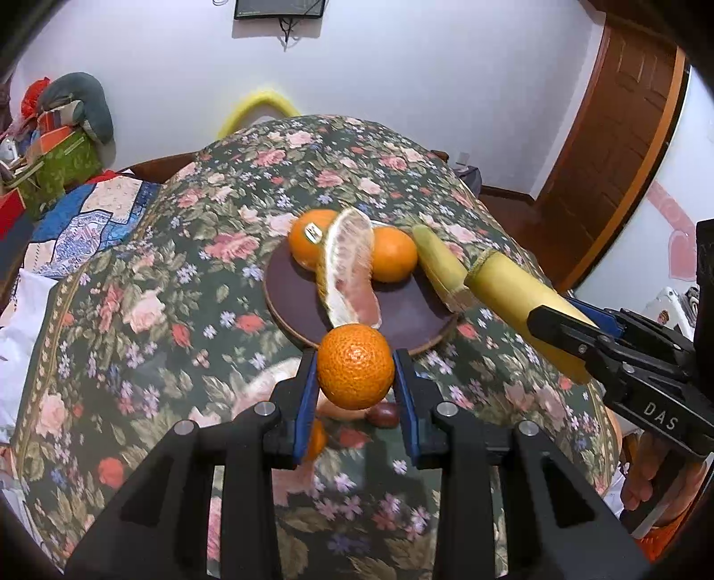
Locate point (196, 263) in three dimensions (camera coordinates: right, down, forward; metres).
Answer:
(-0.170, -0.026, 0.253)

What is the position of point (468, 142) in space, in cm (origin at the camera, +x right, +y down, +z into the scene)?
(71.8, -94.9, 150.7)

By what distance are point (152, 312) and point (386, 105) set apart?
4.887 feet

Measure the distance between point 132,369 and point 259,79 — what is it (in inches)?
54.06

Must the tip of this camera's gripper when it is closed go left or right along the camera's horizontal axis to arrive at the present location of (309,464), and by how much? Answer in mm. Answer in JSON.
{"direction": "left", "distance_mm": 32}

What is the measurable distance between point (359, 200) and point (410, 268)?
0.620ft

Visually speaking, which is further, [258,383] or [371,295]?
[371,295]

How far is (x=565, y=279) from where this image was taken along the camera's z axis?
1140mm

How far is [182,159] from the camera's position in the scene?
64.4cm

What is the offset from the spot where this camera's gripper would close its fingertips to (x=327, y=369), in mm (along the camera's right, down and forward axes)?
(-11, -4, -30)

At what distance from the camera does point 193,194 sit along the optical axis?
15.59 inches

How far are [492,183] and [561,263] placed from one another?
79.9 cm

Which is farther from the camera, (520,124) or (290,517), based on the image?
(520,124)

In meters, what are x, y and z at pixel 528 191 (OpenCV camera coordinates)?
(1.475, -0.838, 1.948)

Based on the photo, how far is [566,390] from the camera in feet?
0.777

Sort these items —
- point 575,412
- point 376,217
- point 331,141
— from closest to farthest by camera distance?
1. point 575,412
2. point 376,217
3. point 331,141

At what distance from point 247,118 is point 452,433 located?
4.830 ft

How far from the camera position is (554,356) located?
12.4 cm

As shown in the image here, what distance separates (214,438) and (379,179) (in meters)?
0.474

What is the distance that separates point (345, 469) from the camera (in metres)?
0.155

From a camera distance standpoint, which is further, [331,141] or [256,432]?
[331,141]

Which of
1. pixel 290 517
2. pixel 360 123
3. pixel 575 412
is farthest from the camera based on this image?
pixel 360 123

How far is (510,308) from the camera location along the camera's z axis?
148 mm

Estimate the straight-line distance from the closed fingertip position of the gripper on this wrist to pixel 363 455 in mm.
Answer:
88

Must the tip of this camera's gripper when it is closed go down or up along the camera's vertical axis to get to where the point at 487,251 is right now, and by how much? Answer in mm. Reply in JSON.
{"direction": "up", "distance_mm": 59}

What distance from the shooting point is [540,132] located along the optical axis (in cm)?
147.7

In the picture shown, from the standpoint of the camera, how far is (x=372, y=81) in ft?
3.671
